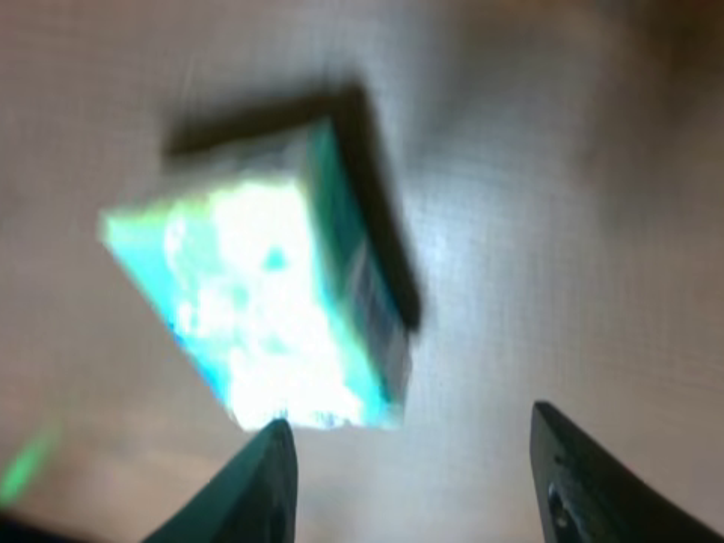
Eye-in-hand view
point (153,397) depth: 20.5 centimetres
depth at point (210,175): 11.0 centimetres
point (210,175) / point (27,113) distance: 5.7 centimetres
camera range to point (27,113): 12.9 centimetres
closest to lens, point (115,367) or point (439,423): point (439,423)
